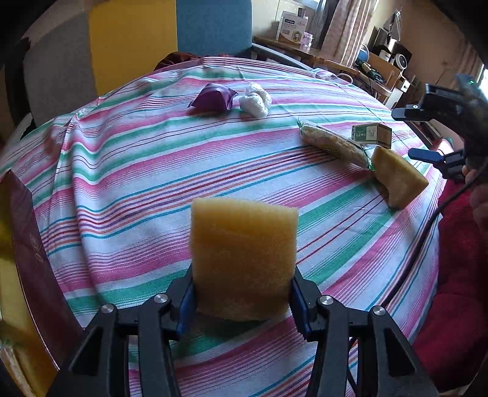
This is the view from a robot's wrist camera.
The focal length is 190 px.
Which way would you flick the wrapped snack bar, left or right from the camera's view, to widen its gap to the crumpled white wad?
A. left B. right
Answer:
B
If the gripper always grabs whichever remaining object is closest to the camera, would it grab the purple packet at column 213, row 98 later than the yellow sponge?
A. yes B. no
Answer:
A
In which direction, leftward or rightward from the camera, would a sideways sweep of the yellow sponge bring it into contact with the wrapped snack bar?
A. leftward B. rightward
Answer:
B
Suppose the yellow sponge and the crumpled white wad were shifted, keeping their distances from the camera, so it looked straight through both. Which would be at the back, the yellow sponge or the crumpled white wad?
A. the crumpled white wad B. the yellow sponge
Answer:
A
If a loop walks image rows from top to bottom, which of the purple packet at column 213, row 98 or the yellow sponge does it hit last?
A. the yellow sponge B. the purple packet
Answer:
A
